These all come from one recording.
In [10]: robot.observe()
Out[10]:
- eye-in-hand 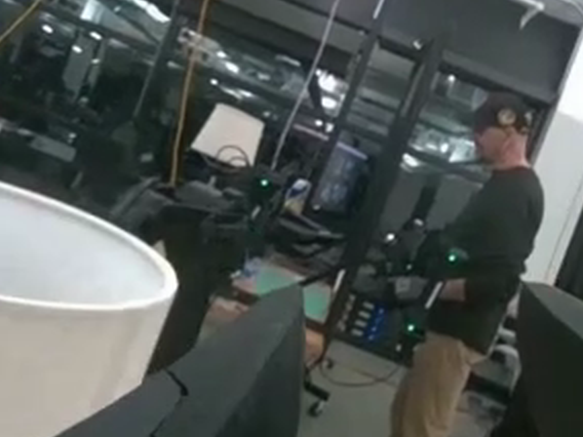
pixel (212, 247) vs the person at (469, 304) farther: The person at (469, 304).
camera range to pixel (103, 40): 463 cm.
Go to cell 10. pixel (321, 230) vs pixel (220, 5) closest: Pixel (321, 230).
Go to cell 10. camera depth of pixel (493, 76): 474 cm.
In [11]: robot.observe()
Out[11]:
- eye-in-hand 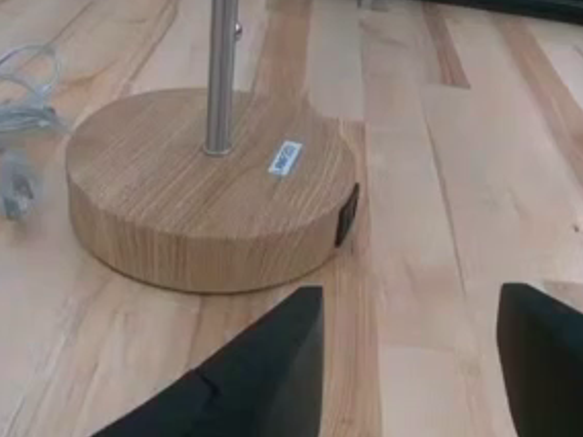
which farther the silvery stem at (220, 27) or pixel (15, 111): Pixel (15, 111).
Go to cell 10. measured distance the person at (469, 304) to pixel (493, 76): 304 cm.
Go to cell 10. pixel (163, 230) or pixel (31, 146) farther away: Pixel (31, 146).
